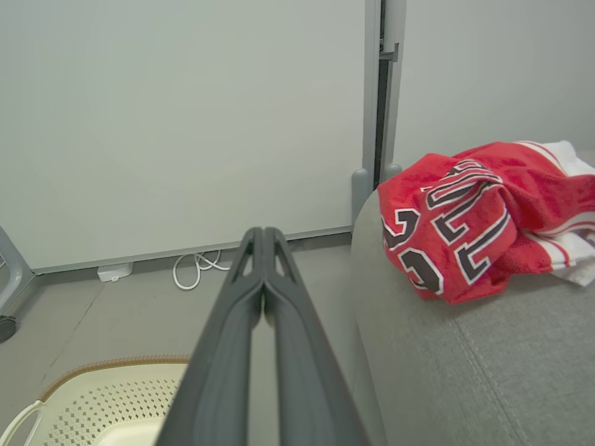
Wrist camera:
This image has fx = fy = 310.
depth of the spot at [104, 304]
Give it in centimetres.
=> 76.3 centimetres, roughly.
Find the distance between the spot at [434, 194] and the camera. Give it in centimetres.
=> The spot at [434, 194] sits about 25.3 centimetres away.
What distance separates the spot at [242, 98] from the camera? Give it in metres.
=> Roughly 0.627 metres.
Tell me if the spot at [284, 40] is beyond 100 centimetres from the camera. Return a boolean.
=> False
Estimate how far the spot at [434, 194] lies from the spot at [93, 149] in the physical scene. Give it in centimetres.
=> About 69.9 centimetres.
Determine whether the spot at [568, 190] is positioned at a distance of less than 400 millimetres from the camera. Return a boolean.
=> True
